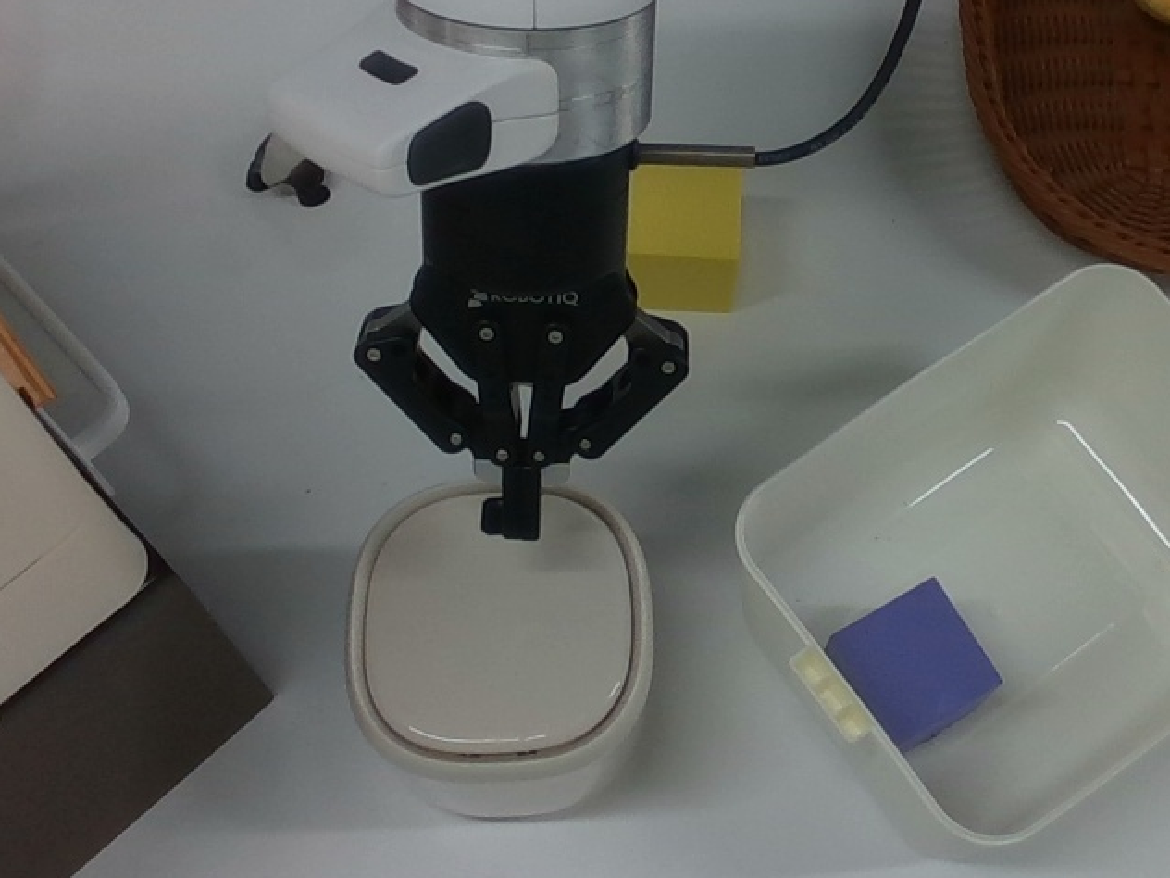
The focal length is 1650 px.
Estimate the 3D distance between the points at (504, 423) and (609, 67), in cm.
16.1
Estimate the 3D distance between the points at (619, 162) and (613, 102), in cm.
3.4
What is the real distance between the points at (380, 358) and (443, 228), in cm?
7.0
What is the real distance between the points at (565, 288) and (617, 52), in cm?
8.8
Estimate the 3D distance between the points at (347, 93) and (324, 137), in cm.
1.6
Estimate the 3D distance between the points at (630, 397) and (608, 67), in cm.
14.3
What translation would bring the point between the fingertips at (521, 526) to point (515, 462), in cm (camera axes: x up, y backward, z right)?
2.8, 2.5, 0.0
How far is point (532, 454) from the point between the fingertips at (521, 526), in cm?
4.7
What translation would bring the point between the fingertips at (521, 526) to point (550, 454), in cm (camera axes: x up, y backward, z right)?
3.2, 3.4, 1.5
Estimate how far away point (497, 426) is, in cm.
63.3
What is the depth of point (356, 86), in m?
0.516
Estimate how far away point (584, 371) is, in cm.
62.1
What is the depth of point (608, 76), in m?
0.535
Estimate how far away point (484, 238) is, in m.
0.563
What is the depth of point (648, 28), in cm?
54.4
